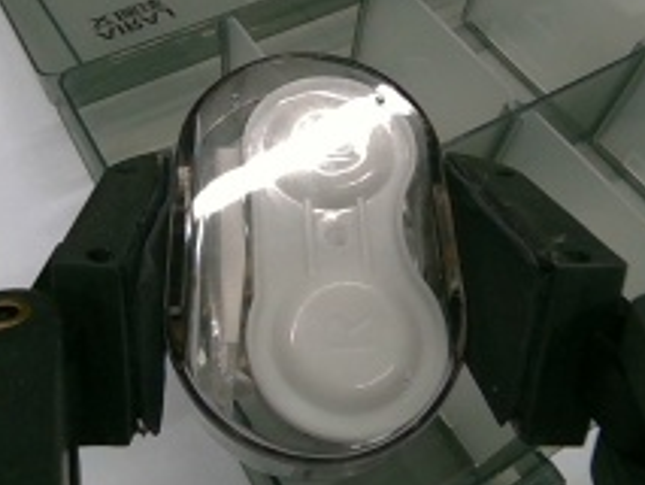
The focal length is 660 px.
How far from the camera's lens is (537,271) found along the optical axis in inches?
3.06

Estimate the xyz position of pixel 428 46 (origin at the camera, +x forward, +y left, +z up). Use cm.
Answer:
(18.3, -2.9, 5.4)

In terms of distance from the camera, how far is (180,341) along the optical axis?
8.3 centimetres

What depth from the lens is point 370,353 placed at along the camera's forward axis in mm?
78

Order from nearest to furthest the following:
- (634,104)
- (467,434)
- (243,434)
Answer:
(243,434)
(467,434)
(634,104)

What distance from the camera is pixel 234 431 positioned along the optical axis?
0.076 m

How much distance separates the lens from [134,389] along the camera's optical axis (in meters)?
0.078

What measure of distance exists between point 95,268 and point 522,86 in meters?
0.185

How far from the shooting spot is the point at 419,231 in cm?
8.6

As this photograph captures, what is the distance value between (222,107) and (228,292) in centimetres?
2.7

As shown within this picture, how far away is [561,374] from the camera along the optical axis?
82mm

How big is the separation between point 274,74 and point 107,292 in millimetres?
39

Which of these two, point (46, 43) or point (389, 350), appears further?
point (46, 43)

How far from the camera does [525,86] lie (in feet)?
0.729

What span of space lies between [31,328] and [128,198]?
2.6 cm

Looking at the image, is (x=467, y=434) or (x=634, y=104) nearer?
(x=467, y=434)

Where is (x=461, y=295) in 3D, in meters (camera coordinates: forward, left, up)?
(0.084, -0.017, -0.006)
